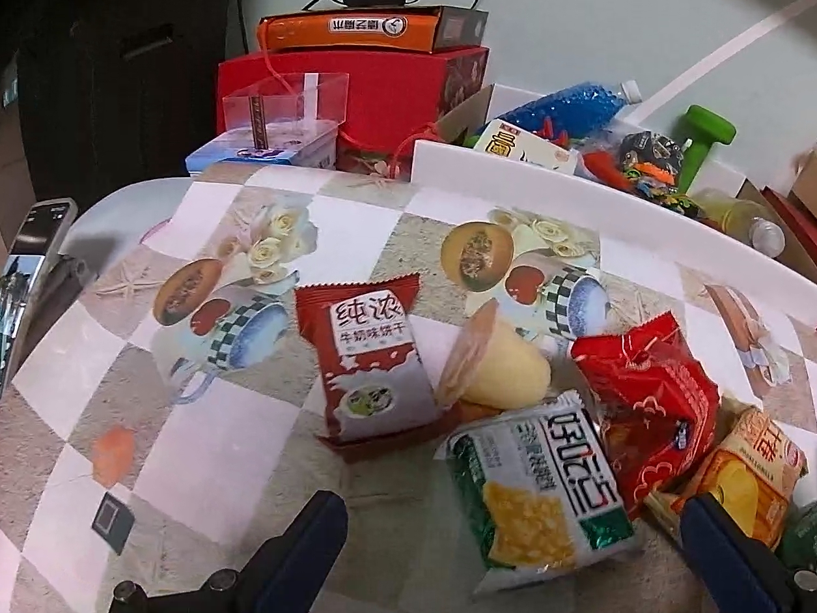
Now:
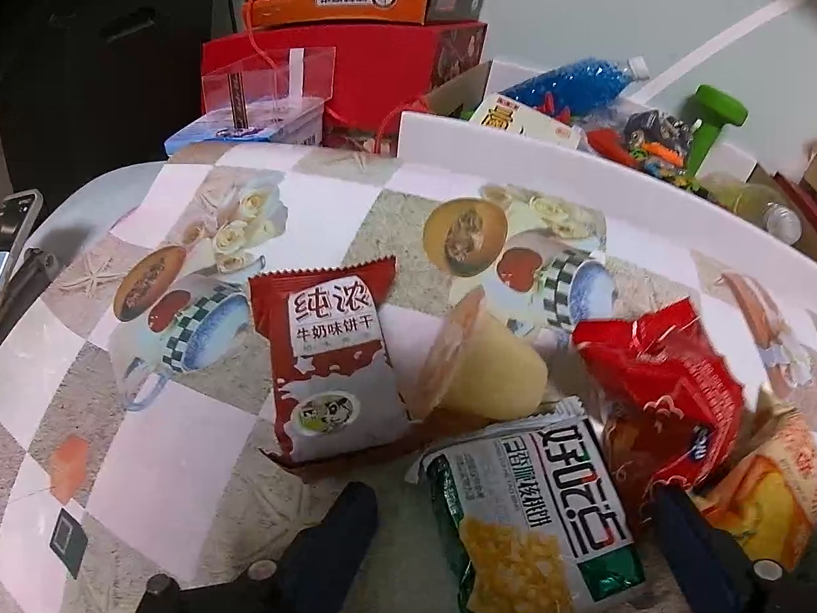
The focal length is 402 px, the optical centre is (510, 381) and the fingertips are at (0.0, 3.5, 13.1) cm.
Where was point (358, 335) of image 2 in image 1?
[392, 338]
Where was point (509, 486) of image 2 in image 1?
[521, 458]
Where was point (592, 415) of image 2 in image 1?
[589, 407]
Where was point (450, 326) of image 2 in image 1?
[468, 333]
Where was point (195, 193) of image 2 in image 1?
[227, 210]
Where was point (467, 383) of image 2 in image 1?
[485, 379]
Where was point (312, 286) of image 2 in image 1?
[350, 297]
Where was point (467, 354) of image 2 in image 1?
[485, 356]
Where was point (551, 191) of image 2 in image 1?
[551, 214]
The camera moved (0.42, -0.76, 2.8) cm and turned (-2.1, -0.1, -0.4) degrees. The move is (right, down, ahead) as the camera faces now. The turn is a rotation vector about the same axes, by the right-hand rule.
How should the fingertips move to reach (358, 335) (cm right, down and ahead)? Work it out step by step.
Match in image 1: (392, 338)
Lens distortion: too large to triangulate
Estimated depth ≈ 12.5 cm
Right of the camera ≈ -5.0 cm
Down from the camera ≈ -1.5 cm
From the fingertips = (right, down, depth) − fingertips = (-5.0, -1.5, 12.5) − (0.0, 3.5, 13.1) = (-5.0, -5.0, -0.6) cm
Between the fingers? no
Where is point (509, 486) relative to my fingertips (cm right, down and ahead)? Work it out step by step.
Match in image 1: (521, 458)
Lens distortion: small
With the camera's turn undone = (521, 458) rotated by (2.1, 0.1, 0.4) degrees = (521, 443)
Parallax in y = 443 − 486 = -43 px
Pixels from centre = 443 − 381 = 62 px
Depth = (focal length × move down − pixels from centre × move ahead) / parallax = (402 × (-0.76) − 62 × 2.8) / (-43) = (-305.52 − 173.6) / (-43) = -479.12 / (-43) = 11.1 cm
Right of the camera = (x − centre x) × depth / focal length = (509 − 510) × 11.1 / 402 = 0.0 cm
Down from the camera = (y − centre y) × depth / focal length = (486 − 381) × 11.1 / 402 = 2.9 cm
From the fingertips = (right, down, depth) − fingertips = (0.0, 2.9, 11.1) − (0.0, 3.5, 13.1) = (0.0, -0.6, -2.0) cm
Between the fingers? yes
